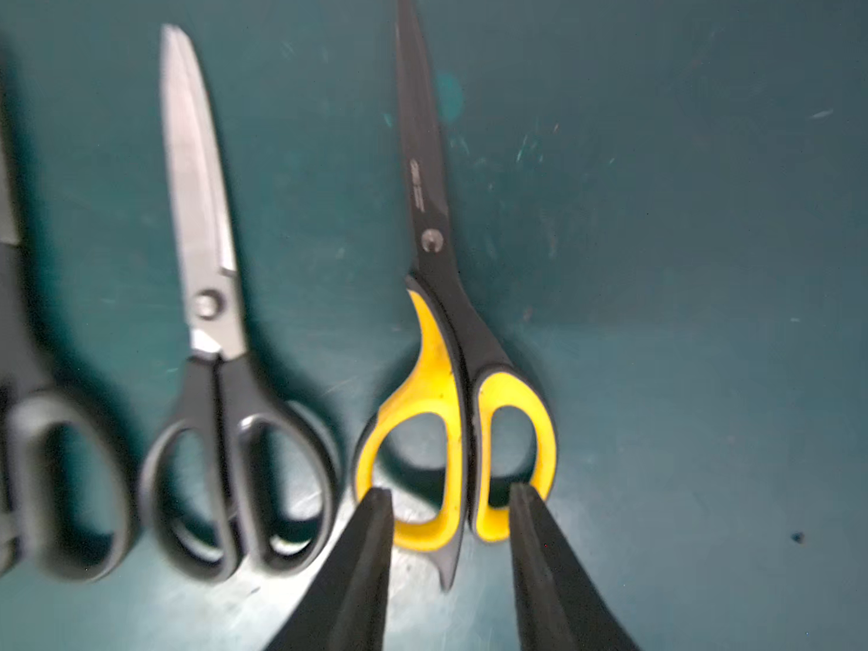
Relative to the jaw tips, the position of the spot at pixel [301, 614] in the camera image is lower.
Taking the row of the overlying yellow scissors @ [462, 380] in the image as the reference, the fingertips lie below it.
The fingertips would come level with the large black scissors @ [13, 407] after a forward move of 3.9 centimetres.
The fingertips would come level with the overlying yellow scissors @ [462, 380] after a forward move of 4.2 centimetres.
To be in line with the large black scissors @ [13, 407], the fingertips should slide 14.1 centimetres to the left.
